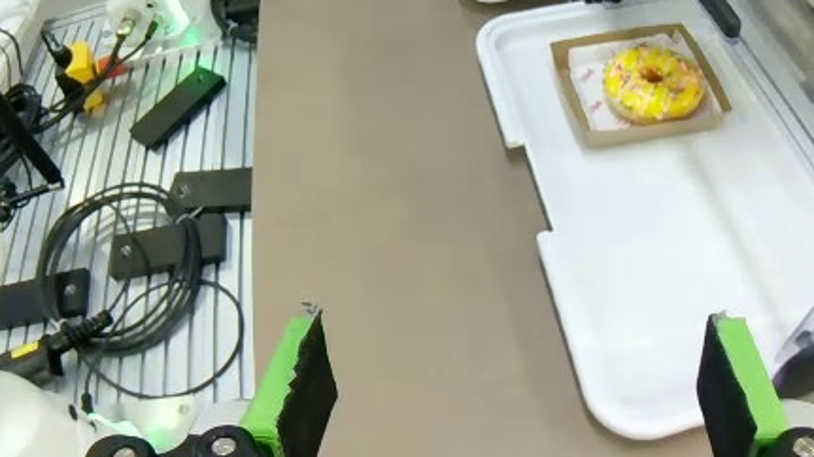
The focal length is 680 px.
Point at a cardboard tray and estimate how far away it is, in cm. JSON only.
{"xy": [701, 119], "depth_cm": 60.2}
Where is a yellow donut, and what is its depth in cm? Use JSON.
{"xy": [652, 85], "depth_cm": 62.3}
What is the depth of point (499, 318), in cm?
51.4
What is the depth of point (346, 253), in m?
0.565
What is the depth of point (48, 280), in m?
0.700
